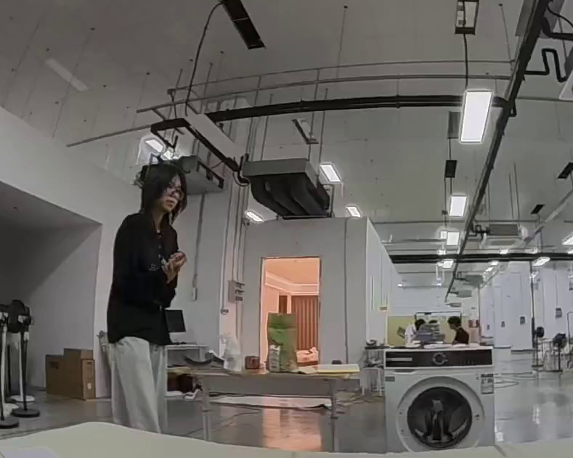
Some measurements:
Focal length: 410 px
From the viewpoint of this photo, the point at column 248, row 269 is 7.8 m away.
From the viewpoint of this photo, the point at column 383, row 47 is 6.0 m away.
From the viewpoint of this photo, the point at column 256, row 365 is 2.3 m away.
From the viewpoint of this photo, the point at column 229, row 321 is 7.2 m away.
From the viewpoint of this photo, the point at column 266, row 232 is 7.9 m away.
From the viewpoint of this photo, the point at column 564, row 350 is 6.6 m away.
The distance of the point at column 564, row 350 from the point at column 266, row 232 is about 6.4 m.
